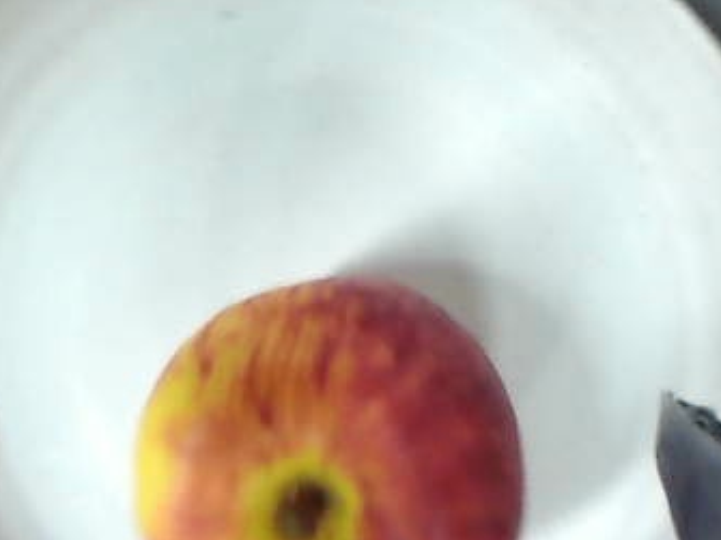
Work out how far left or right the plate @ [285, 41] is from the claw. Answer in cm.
Maybe 1.3cm left.
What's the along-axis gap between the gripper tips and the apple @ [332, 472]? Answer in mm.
Approx. 18mm.
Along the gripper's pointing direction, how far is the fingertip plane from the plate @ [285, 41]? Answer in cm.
Around 10.3cm to go.
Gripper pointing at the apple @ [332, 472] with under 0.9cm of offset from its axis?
No.
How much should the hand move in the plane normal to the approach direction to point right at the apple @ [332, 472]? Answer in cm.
Go 0.2cm left and 2.1cm down.
